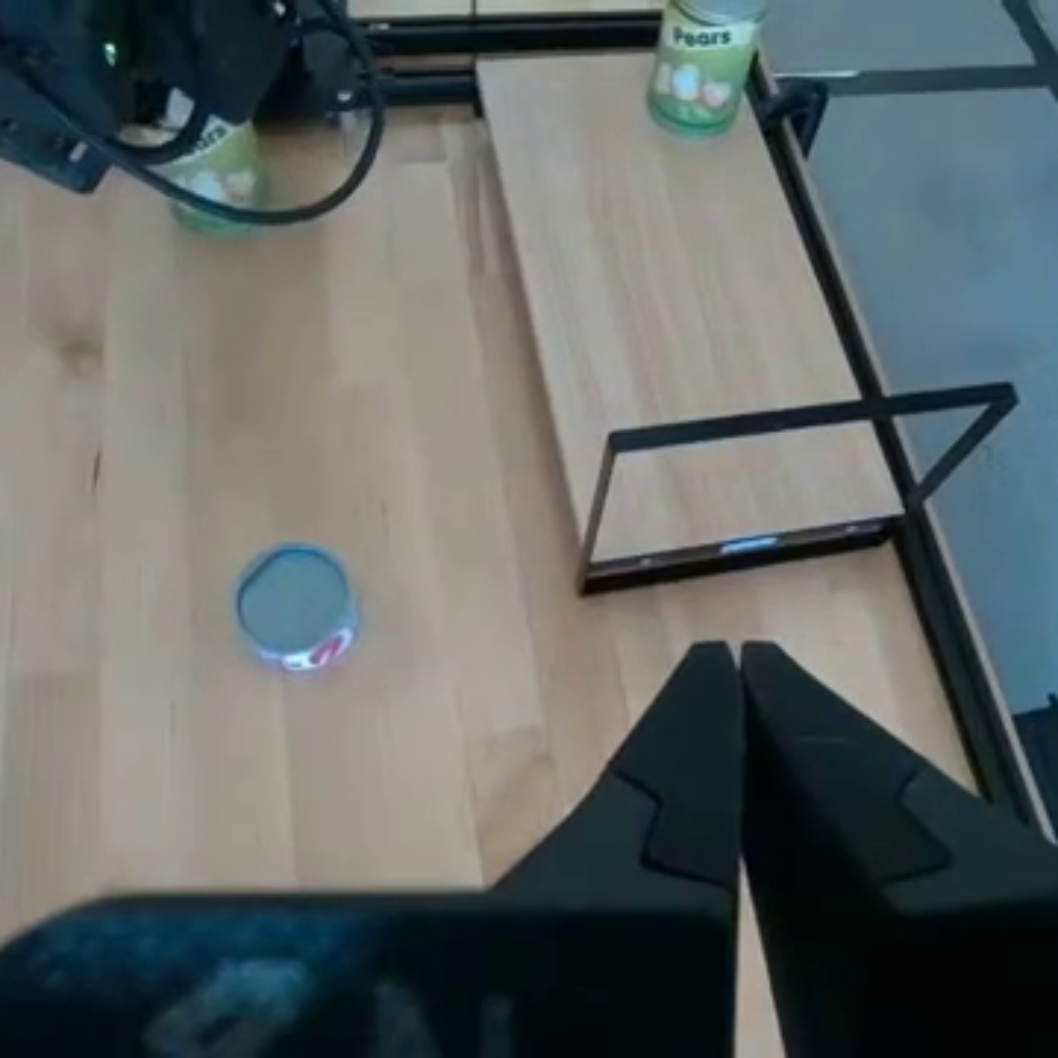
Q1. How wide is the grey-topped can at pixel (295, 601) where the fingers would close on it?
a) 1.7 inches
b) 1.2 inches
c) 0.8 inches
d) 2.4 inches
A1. d) 2.4 inches

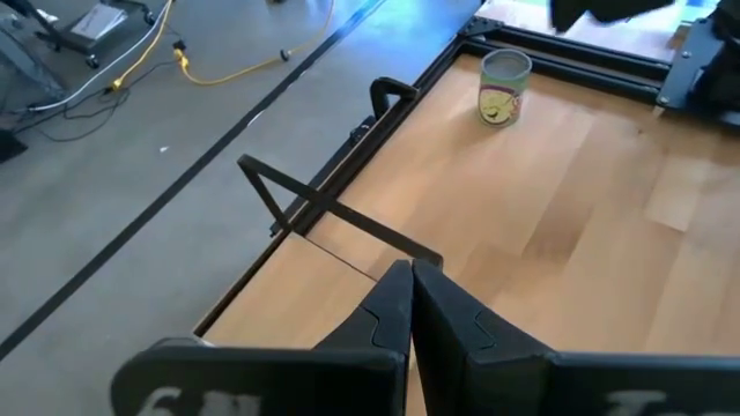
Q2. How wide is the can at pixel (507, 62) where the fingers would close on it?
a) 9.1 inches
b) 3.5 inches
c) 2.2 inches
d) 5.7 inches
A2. c) 2.2 inches

